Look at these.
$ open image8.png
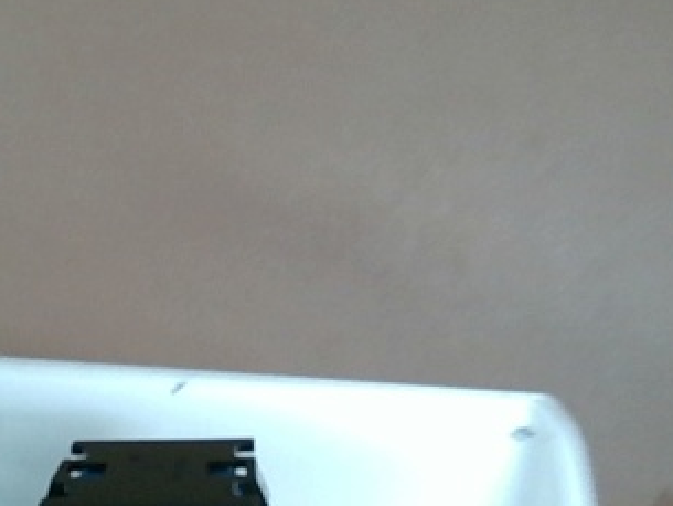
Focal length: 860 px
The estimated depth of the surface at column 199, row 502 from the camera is 5 inches.
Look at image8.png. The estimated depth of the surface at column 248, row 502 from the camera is 5 inches.
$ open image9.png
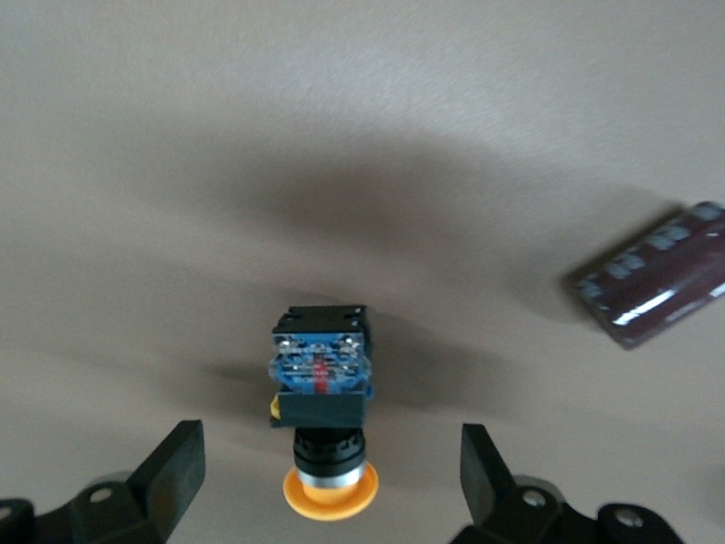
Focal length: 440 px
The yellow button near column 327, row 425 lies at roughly 6 inches from the camera.
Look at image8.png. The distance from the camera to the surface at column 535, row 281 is 17 inches.
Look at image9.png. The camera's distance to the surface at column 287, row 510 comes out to 8 inches.
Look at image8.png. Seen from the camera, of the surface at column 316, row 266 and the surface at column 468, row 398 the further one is the surface at column 316, row 266.
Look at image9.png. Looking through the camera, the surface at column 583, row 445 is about 8 inches away.
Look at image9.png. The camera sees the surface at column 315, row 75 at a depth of 6 inches.
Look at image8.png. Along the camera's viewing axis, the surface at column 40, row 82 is 17 inches out.
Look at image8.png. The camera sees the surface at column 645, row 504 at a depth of 17 inches.
